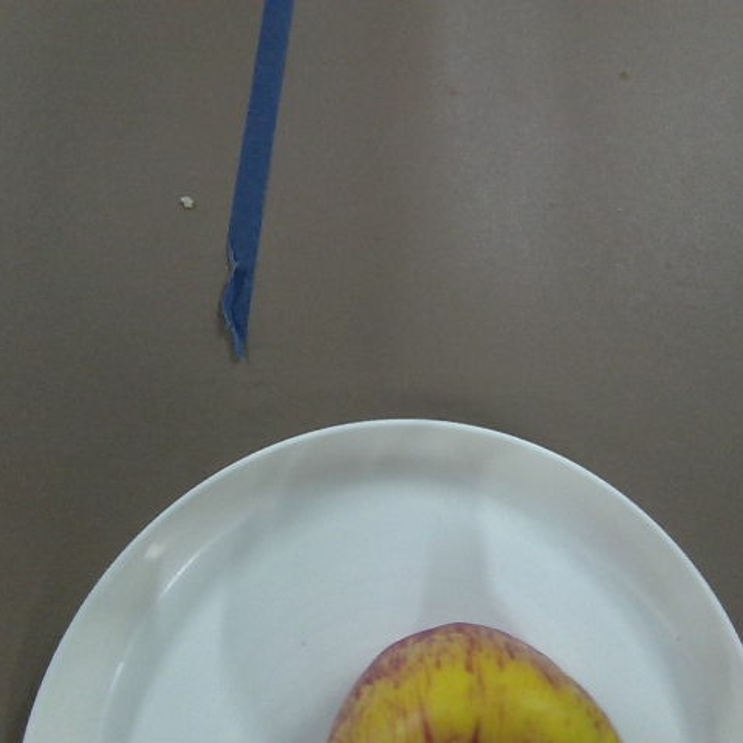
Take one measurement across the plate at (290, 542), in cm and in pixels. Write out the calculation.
Actual size ≈ 15.1 cm
Edge pixels: (98, 581), (705, 581)
Size in the image = 705 - 98 = 607 px
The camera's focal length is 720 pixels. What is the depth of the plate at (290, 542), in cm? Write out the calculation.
Distance = focal length · actual size / size in the image = 720 · 15.1 / 607 = 17.9 cm
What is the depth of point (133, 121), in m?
0.226
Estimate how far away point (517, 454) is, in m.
0.194
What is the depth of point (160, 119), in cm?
22.7
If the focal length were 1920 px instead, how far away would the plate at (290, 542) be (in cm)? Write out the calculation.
Distance = focal length · actual size / size in the image = 1920 · 15.1 / 607 = 47.8 cm
